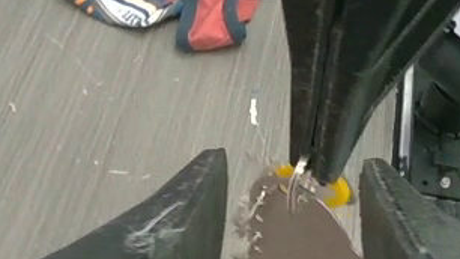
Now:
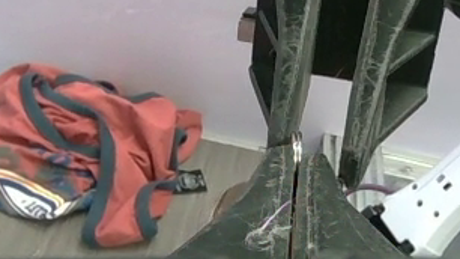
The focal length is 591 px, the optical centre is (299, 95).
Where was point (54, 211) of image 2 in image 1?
[148, 19]
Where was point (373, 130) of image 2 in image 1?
moved
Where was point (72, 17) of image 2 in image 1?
out of view
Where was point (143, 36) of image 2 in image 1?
out of view
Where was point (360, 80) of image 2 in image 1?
moved
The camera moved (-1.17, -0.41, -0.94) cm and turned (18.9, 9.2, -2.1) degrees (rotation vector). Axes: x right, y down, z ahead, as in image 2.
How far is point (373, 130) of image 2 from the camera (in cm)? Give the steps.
Same point in image 1: it moved, so can't triangulate
Depth ≈ 16.8 cm
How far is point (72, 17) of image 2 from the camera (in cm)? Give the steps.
Same point in image 1: out of view, so can't triangulate
Depth ≈ 78.9 cm
